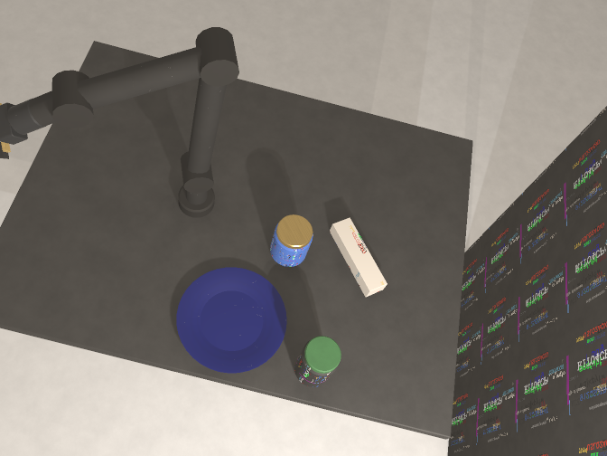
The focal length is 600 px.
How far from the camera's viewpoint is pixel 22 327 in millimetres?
1251

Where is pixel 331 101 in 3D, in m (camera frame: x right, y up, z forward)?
(0.114, 0.523, 2.499)

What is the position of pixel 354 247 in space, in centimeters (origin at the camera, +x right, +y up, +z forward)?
(12.1, -4.6, 142.5)

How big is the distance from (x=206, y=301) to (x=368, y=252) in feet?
1.300

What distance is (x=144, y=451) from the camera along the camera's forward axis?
69.90 inches

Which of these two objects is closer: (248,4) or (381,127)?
(381,127)

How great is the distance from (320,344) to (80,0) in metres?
2.032

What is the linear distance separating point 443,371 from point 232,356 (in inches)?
18.81

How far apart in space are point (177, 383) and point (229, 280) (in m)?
0.673

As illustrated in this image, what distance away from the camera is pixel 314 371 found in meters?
1.201

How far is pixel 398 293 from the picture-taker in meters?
1.434

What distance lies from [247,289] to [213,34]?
23.23 inches

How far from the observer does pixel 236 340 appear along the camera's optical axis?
1312 millimetres

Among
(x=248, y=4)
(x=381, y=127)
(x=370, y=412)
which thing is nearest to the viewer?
(x=370, y=412)

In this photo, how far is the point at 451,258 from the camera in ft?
4.929

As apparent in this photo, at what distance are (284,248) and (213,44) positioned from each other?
1.646ft

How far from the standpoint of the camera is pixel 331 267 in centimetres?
143.6

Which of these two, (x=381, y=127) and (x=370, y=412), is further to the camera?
(x=381, y=127)

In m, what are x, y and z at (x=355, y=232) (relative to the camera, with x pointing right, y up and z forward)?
(0.124, -0.012, 1.443)

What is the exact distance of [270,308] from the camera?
135.2 cm

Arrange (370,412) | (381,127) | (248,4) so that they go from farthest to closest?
(248,4) → (381,127) → (370,412)

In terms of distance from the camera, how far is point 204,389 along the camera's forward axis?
188.6 centimetres
